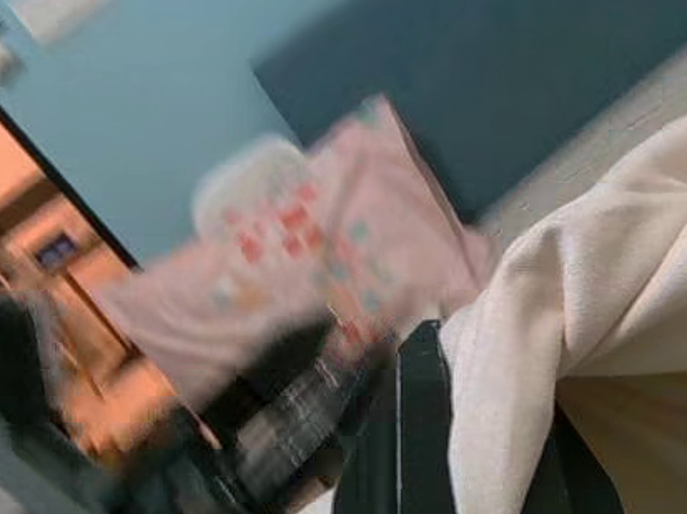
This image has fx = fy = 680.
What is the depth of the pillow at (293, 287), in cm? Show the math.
Real size ≈ 57.8 cm
Edge pixels: (168, 376), (438, 187)
Size in pixels = √((438 − 168)² + (376 − 187)²) = 330 px
Distance from the camera = focal length × real size / size in pixels = 680 × 57.8 / 330 = 119.1 cm
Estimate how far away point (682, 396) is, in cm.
9.8
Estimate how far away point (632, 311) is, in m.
0.079
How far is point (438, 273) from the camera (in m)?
1.079
